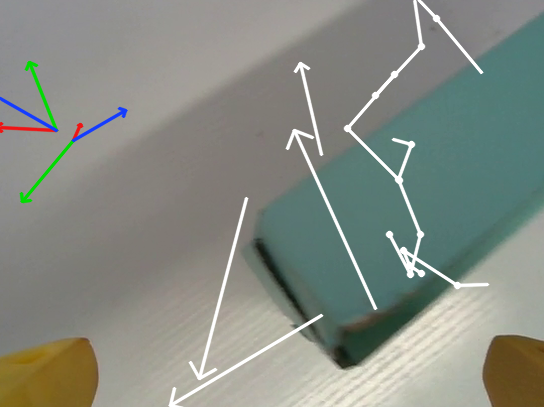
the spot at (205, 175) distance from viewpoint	20 cm
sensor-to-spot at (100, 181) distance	19 cm
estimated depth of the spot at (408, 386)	20 cm
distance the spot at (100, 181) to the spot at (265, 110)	9 cm
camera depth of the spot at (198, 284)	19 cm
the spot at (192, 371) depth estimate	19 cm
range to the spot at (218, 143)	20 cm
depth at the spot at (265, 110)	21 cm
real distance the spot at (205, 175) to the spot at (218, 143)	2 cm
